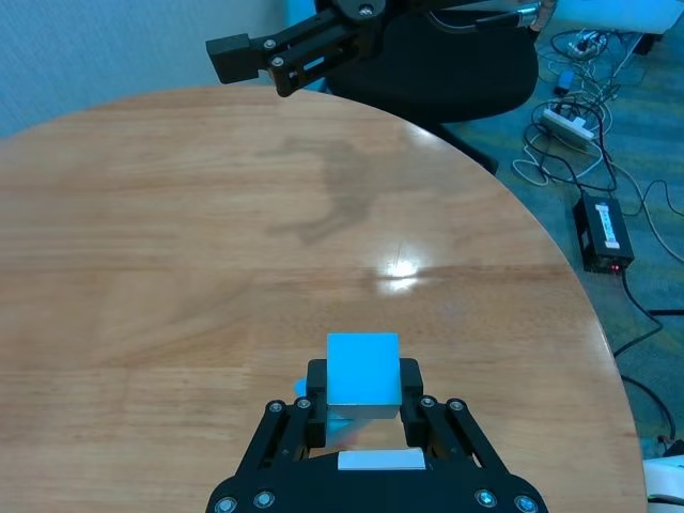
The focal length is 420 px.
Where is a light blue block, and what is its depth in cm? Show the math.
Location: (364, 379)
Endpoints: (363, 334), (364, 418)
Span in pixels = sqrt((364 - 363)**2 + (418 - 334)**2) = 84 px
Physical span ~ 3.4 cm
Depth = focal length * physical span / span in pixels = 420 * 3.4 / 84 = 17.0 cm
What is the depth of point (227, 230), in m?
0.336
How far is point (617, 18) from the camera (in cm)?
130.8
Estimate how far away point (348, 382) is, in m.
0.164
